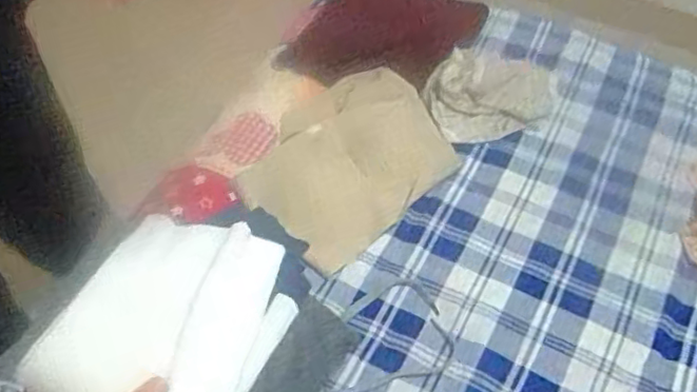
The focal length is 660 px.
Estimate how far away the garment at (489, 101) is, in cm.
86.9
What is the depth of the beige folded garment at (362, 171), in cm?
81.7
